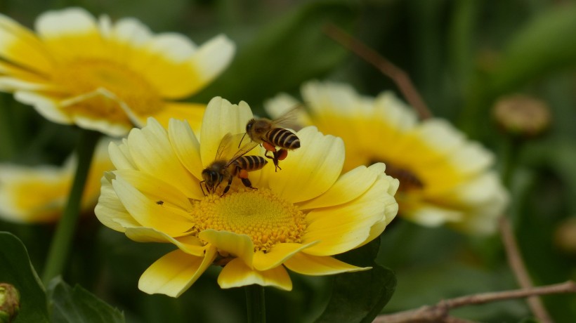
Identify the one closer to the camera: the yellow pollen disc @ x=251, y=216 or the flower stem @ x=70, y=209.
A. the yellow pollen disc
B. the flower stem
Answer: A.
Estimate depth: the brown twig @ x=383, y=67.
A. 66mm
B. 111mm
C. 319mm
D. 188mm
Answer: C.
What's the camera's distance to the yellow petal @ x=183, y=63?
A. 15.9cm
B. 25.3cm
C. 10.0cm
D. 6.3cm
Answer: B.
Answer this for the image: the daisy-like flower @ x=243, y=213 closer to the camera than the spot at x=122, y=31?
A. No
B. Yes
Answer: B.
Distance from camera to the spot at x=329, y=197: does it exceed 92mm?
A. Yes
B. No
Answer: A.
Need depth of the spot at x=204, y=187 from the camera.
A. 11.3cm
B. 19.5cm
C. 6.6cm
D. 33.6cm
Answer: B.
